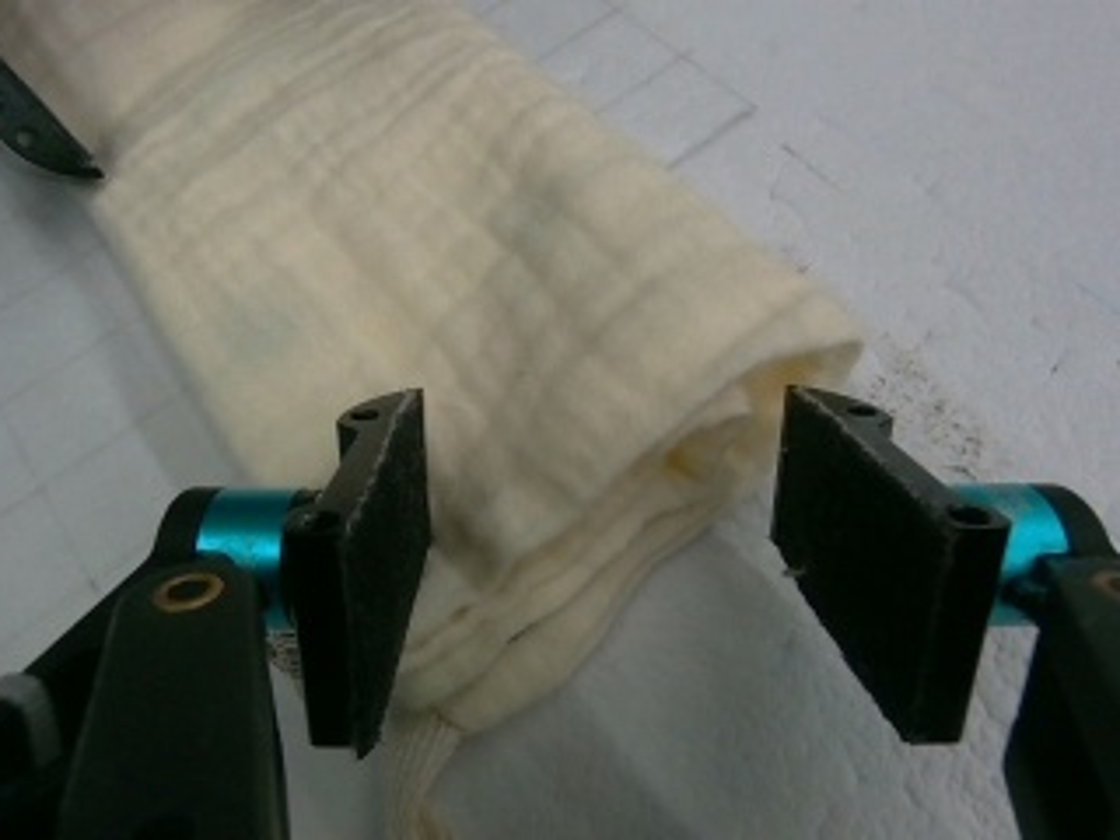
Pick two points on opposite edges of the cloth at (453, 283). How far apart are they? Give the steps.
Real size: about 7.6 cm
Endpoints: (208, 411), (668, 172)
Size in the image = sqrt((668 - 208)^2 + (411 - 172)^2) = 518 px
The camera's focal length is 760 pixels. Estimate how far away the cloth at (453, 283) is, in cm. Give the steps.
Distance = focal length * real size / size in the image = 760 * 7.6 / 518 = 11.2 cm
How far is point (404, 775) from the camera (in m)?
0.10
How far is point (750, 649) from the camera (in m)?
0.10
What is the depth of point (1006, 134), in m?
0.14
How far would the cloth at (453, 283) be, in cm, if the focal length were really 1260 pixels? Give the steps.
Distance = focal length * real size / size in the image = 1260 * 7.6 / 518 = 18.5 cm
